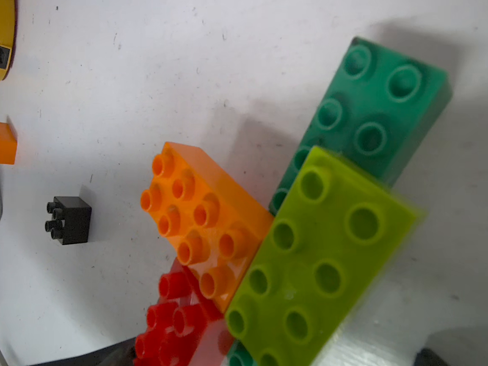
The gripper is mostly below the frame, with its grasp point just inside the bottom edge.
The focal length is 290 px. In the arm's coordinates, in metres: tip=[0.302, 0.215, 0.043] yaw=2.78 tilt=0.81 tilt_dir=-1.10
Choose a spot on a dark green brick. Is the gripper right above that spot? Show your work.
Dark green brick: at (375, 113)
Spot straight below the gripper: (274, 365)
Gap right in the picture ≈ 0.032 m
Gap up in the picture ≈ 0.075 m
Picture right, in the arm's axes = (cos(yaw), sin(yaw)) = (cos(2.78), sin(2.78)) = (-0.935, 0.354)
Picture up, in the arm's axes = (-sin(yaw), cos(yaw)) = (-0.354, -0.935)
Move = gap right × picture right + gap up × picture up = 0.032 × (-0.935, 0.354) + 0.075 × (-0.354, -0.935) = (-0.056, -0.059) m
Target = tip + move = (0.302, 0.215) + (-0.056, -0.059) = (0.246, 0.156) m
Distance to move = √((-0.056)² + (-0.059)²) = 0.081 m
Lined up (within 0.02 m)? 0.081 ≥ 0.02, so no
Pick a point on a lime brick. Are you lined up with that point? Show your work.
Lime brick: at (318, 267)
Spot straight below the gripper: (274, 365)
Gap right in the picture ≈ 0.021 m
Gap up in the picture ≈ 0.034 m
Picture right, in the arm's axes = (cos(yaw), sin(yaw)) = (cos(2.78), sin(2.78)) = (-0.935, 0.354)
Picture up, in the arm's axes = (-sin(yaw), cos(yaw)) = (-0.354, -0.935)
Move = gap right × picture right + gap up × picture up = 0.021 × (-0.935, 0.354) + 0.034 × (-0.354, -0.935) = (-0.032, -0.024) m
Target = tip + move = (0.302, 0.215) + (-0.032, -0.024) = (0.270, 0.191) m
Distance to move = √((-0.032)² + (-0.024)²) = 0.040 m
Lined up (within 0.02 m)? 0.040 ≥ 0.02, so no
